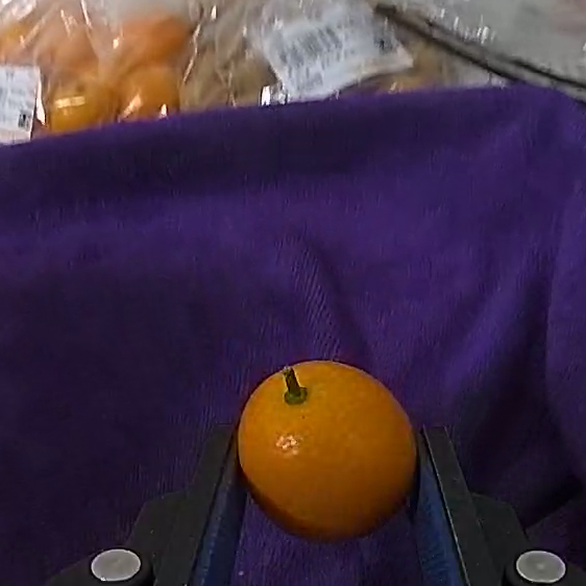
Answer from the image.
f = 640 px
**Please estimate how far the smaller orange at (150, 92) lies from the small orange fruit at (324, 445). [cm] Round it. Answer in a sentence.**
Measured in 3D, the distance from the smaller orange at (150, 92) to the small orange fruit at (324, 445) is 20 centimetres.

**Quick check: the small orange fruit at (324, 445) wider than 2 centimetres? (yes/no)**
yes

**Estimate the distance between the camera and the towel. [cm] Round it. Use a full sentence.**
The distance from the camera to the towel comes out to 20 centimetres.

